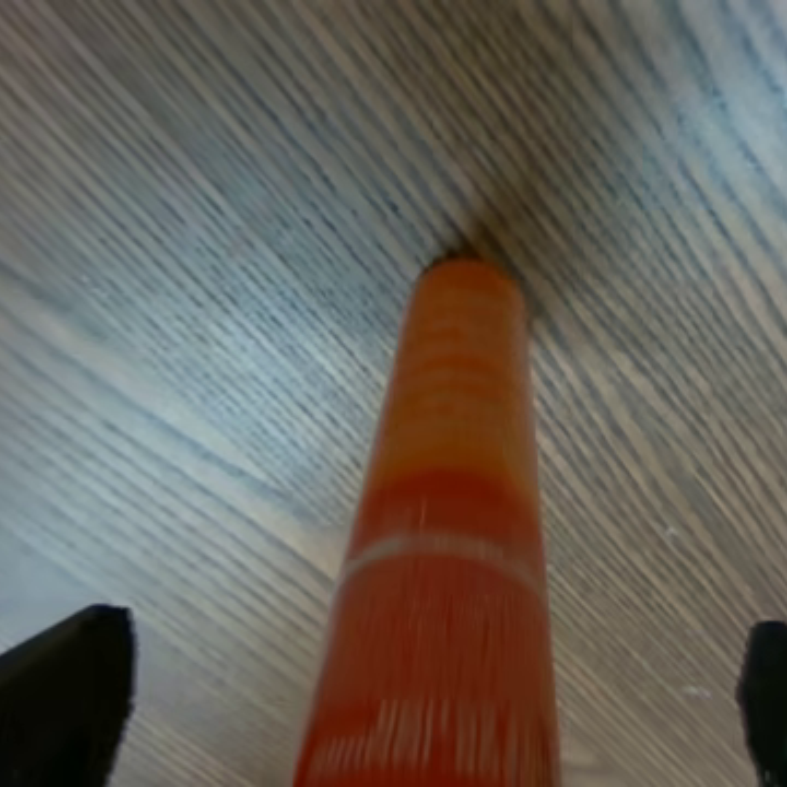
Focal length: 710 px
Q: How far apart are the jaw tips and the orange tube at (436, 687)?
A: It measures 0.027 meters.
